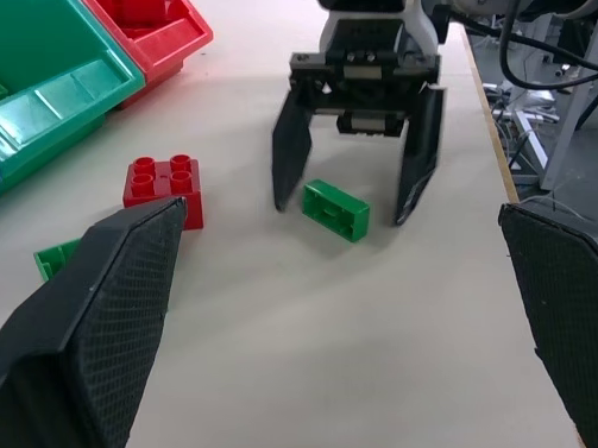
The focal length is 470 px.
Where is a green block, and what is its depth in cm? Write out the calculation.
Position in the image: (344, 214)
Opposite edges: (304, 190), (367, 228)
Span in pixels = sqrt((367 - 304)**2 + (228 - 190)**2) = 74 px
True span ~ 3.6 cm
Distance from the camera = focal length * true span / span in pixels = 470 * 3.6 / 74 = 22.9 cm
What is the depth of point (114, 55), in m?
0.290
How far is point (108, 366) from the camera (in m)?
0.064
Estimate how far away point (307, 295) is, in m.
0.184
